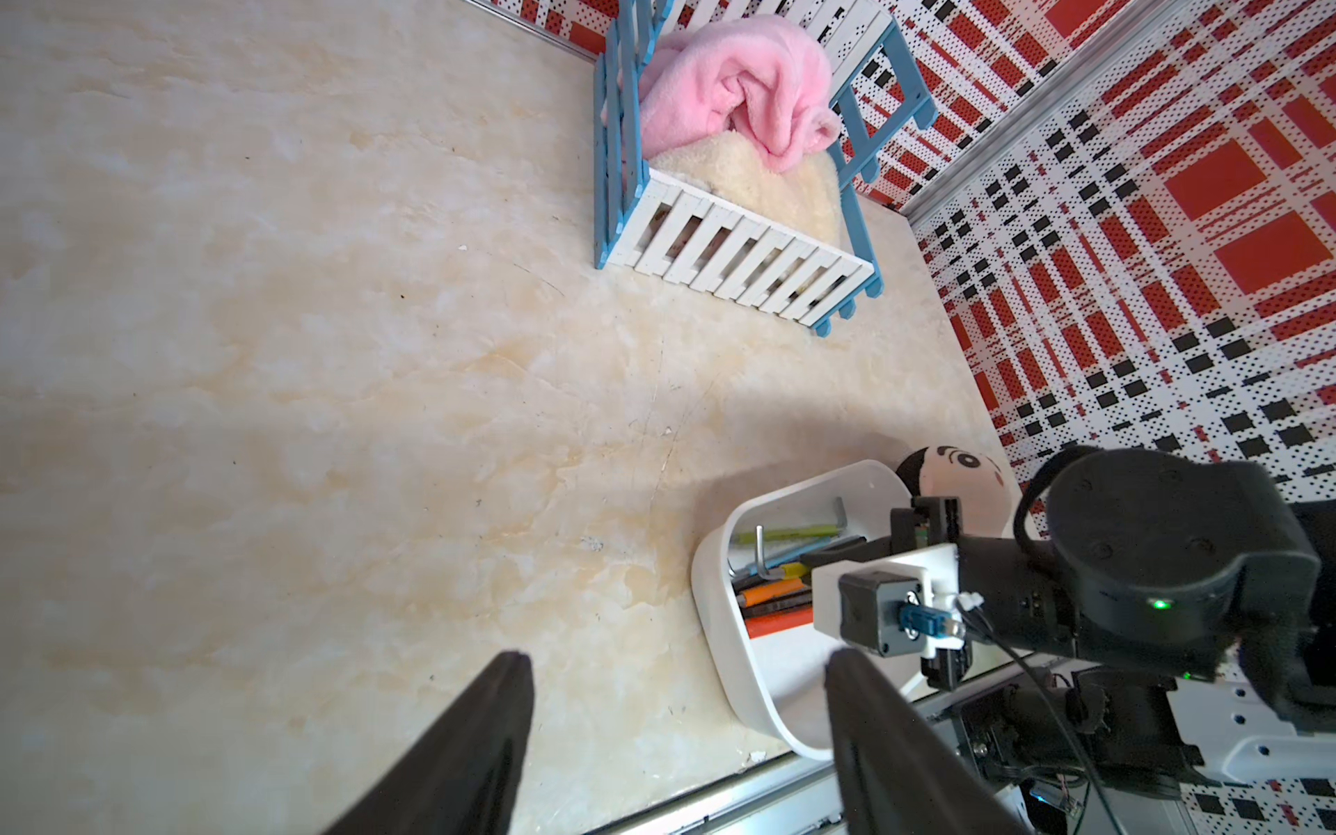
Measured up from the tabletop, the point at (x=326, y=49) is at 0.0 cm.
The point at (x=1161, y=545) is 26.9 cm above the tabletop.
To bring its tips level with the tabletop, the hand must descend 23.7 cm.
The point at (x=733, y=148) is 12.4 cm above the tabletop.
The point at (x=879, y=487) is 5.0 cm above the tabletop.
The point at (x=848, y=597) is 16.7 cm above the tabletop.
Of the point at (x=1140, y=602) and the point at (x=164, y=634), the point at (x=1140, y=602) is higher.
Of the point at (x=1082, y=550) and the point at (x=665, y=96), the point at (x=665, y=96) is lower.
